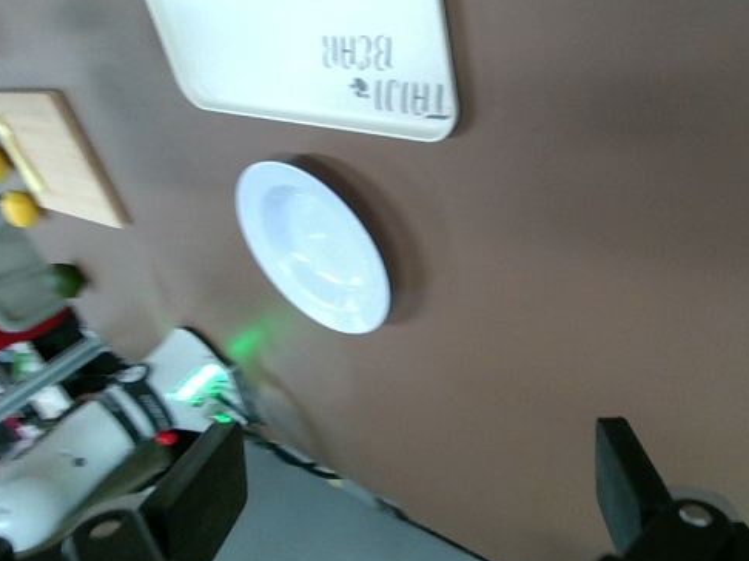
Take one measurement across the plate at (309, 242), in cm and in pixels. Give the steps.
Physical span ≈ 21.9 cm
Edge pixels: (248, 167), (376, 327)
Span in pixels = √((376 − 248)² + (327 − 167)²) = 205 px
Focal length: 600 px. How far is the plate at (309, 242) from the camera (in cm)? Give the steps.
Depth = focal length × physical span ÷ span in pixels = 600 × 21.9 ÷ 205 = 64.1 cm
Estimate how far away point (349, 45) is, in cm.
50.8
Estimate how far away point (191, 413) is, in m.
1.044
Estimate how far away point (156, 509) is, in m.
0.113
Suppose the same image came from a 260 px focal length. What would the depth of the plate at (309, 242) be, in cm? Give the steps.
Depth = focal length × physical span ÷ span in pixels = 260 × 21.9 ÷ 205 = 27.8 cm
